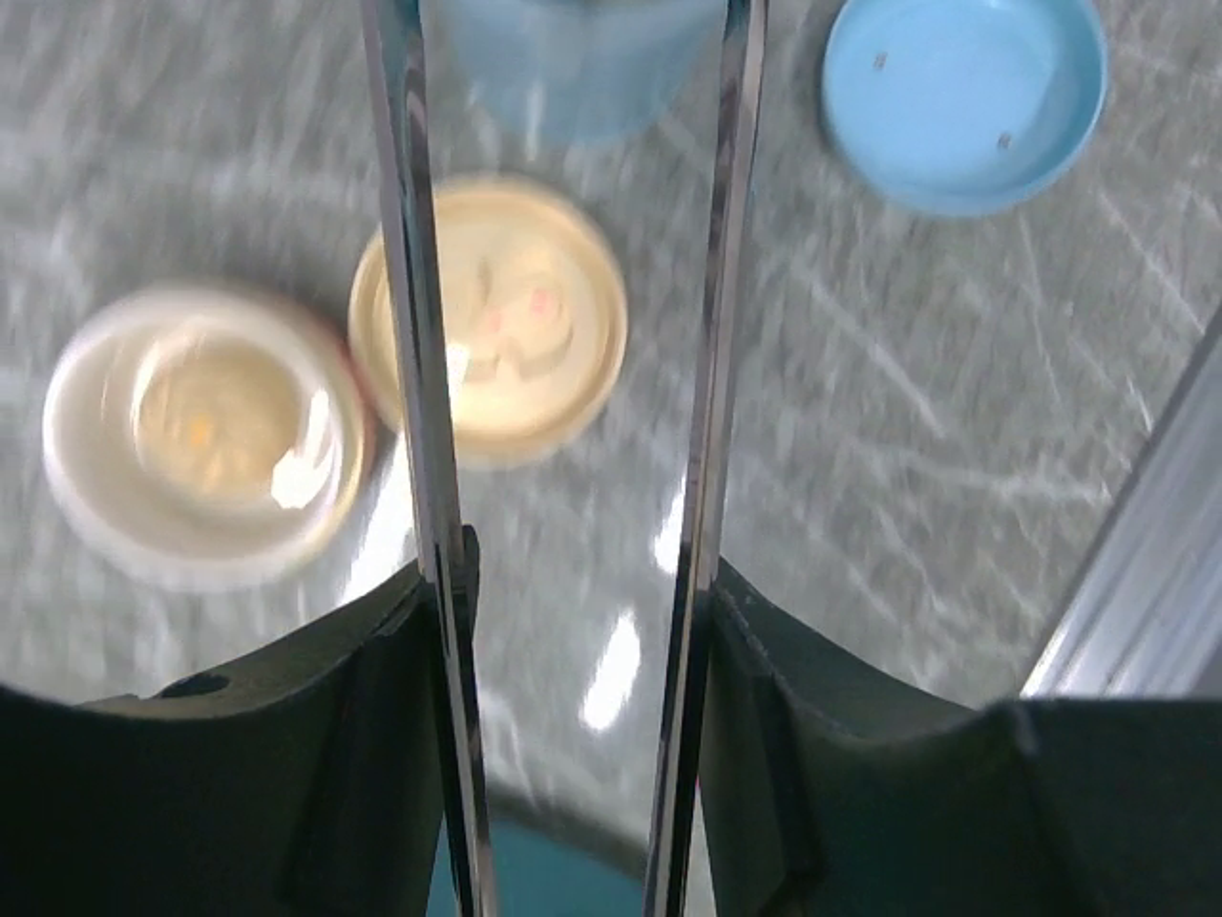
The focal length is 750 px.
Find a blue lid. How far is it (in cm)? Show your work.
Position in the image: (961, 104)
Edge pixels: (823, 107), (1100, 107)
Size in the image = 1100 - 823 = 277 px
Real size ≈ 10.9 cm
Distance = focal length * real size / size in the image = 750 * 10.9 / 277 = 29.5 cm
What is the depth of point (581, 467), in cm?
35.4
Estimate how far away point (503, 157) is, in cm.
32.2
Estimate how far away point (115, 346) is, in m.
0.278
